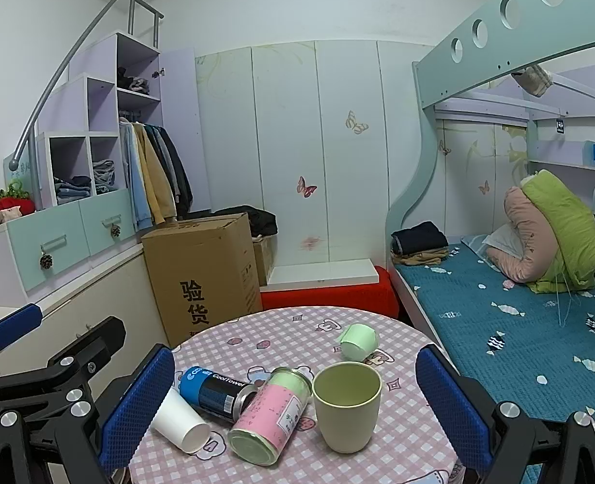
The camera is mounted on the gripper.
Where along the depth axis is the spot at (399, 187), counting from the camera?
=> 6 feet.
Distance between the spot at (399, 187) and the spot at (376, 273) please
=> 2 feet.
Is it the spot at (512, 339) or the spot at (469, 193) that's farther from the camera?
=> The spot at (469, 193).
